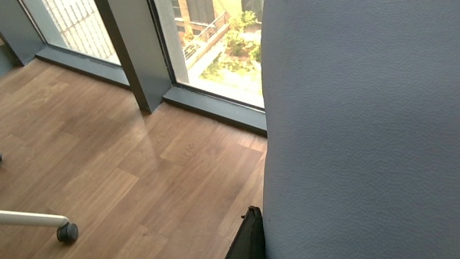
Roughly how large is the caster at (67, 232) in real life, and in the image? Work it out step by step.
True size ~ 5.6 cm
Endpoints: (67, 223), (67, 243)
Apparent size = 243 - 223 = 20 px
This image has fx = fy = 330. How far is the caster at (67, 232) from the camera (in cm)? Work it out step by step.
Depth = focal length * true size / apparent size = 330 * 5.6 / 20 = 92.4 cm
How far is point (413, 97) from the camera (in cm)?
6.6
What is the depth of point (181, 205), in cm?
94.7
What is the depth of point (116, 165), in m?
1.084
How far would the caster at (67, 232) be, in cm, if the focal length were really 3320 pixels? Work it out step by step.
Depth = focal length * true size / apparent size = 3320 * 5.6 / 20 = 929.6 cm
